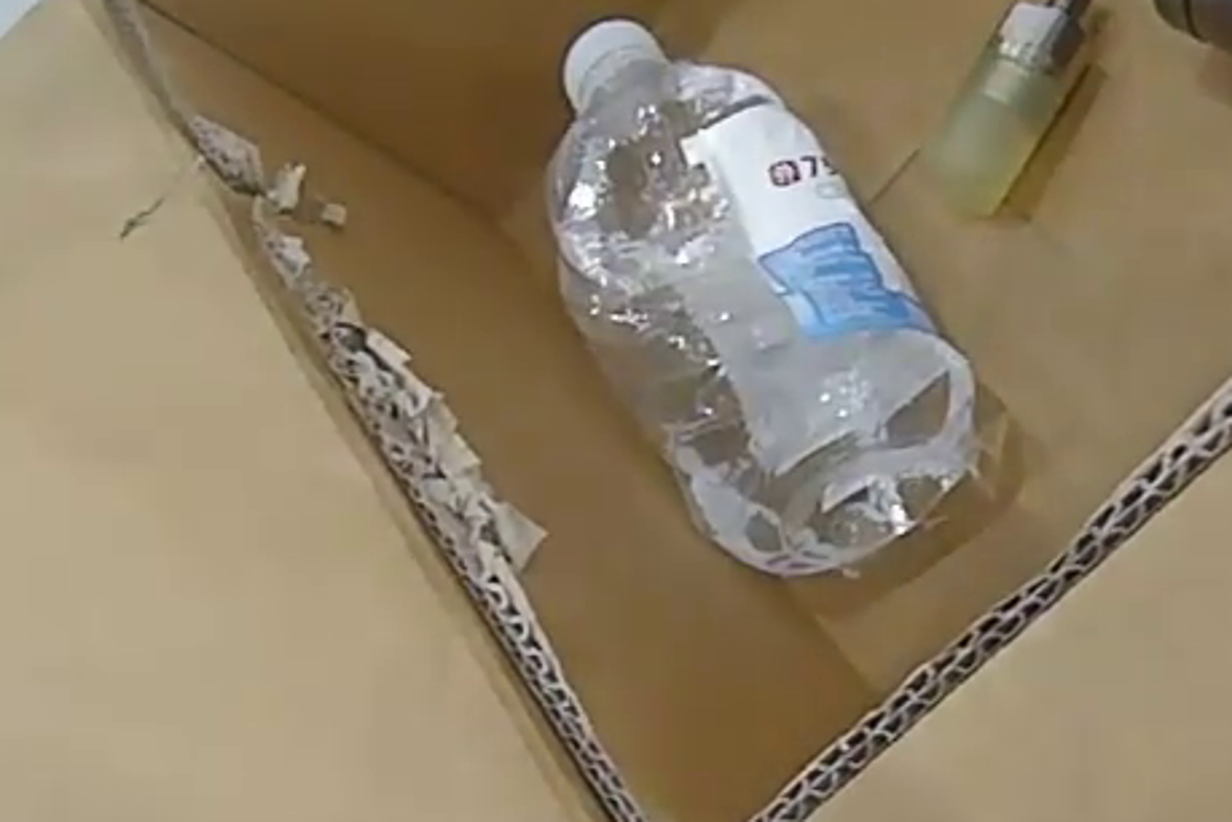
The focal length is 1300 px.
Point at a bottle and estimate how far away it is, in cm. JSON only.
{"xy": [763, 337], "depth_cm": 33.8}
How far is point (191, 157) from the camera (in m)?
0.29
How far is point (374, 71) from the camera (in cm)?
40.3
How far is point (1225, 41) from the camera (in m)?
0.29
